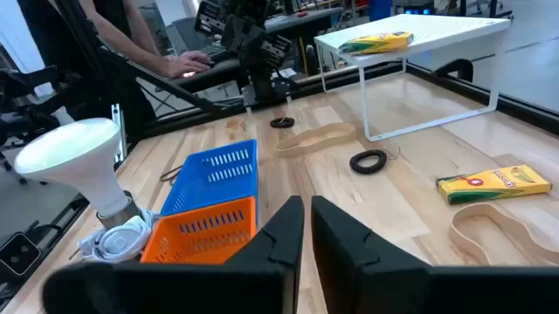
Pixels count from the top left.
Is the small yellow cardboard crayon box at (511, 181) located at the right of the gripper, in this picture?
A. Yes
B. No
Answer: A
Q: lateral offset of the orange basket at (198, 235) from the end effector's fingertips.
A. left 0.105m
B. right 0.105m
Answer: A
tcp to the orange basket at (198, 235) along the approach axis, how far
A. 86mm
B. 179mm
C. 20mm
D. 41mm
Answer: B
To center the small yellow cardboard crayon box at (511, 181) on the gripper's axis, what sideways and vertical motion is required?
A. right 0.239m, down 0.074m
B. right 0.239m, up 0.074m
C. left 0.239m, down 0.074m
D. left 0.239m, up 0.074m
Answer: A
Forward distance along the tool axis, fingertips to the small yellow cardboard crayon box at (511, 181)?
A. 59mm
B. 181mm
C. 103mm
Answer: B
